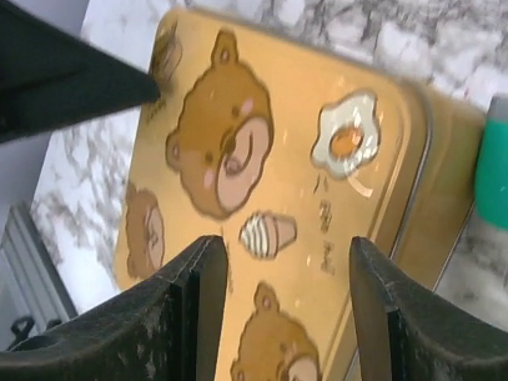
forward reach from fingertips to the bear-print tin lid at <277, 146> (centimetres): 7
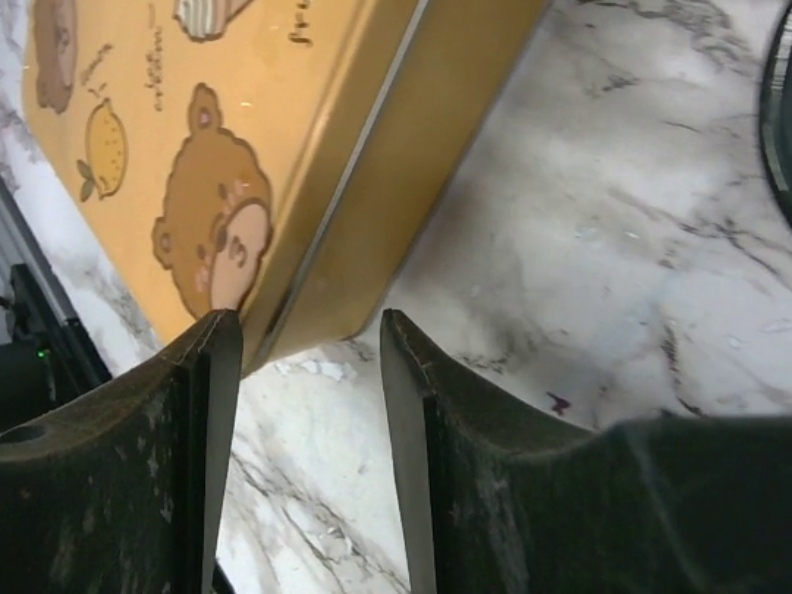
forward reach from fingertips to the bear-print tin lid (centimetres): 6
